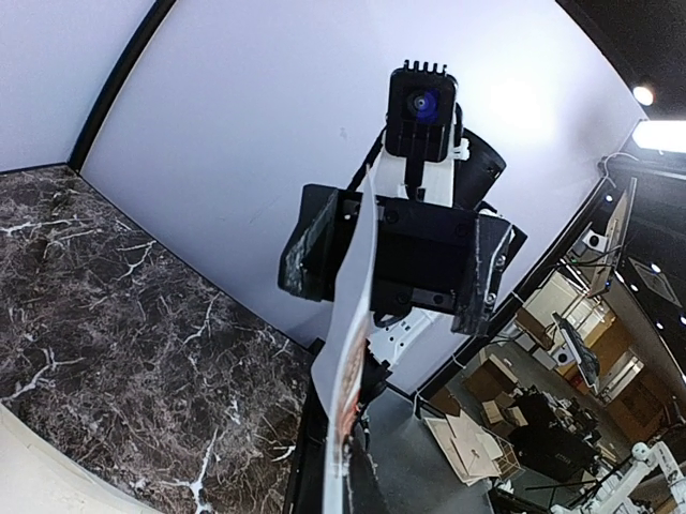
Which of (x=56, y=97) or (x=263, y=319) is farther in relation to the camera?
(x=263, y=319)

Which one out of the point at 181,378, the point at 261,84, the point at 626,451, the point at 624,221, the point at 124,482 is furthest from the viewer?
the point at 626,451

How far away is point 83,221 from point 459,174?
63.6cm

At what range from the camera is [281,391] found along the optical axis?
587 mm

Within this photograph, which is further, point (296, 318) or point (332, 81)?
point (296, 318)

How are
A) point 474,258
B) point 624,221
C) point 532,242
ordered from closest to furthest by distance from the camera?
point 474,258 < point 624,221 < point 532,242

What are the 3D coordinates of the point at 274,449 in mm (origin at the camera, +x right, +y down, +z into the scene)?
(-83, 269, 468)

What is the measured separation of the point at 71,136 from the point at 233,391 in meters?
0.67

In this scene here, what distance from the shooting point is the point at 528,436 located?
2787 millimetres

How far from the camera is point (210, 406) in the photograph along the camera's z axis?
460 mm

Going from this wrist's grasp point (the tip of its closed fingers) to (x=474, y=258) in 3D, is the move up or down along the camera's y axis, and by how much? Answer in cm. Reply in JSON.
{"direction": "up", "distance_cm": 5.4}

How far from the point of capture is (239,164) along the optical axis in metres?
0.72

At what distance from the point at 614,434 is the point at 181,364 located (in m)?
5.86

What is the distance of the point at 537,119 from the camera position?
646 millimetres

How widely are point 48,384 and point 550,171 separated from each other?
91.8 cm

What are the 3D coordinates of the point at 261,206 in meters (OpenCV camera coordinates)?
(-0.149, -0.107, 0.738)

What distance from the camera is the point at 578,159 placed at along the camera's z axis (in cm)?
65.9

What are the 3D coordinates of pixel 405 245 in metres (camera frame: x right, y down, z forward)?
(0.041, -0.007, 0.210)

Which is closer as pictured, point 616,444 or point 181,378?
point 181,378

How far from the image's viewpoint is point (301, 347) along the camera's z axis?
74.1 cm

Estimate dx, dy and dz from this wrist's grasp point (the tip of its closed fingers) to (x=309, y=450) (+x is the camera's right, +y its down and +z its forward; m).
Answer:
(-0.040, 0.234, 0.409)

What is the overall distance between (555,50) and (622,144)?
26.4 cm

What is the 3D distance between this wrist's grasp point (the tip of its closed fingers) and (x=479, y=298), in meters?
0.08

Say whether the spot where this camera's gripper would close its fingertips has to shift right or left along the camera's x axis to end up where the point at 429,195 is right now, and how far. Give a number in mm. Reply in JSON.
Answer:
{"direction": "right", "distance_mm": 64}

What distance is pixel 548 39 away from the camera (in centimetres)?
59.1

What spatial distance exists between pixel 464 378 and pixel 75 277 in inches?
147.78

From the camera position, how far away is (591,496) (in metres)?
2.08
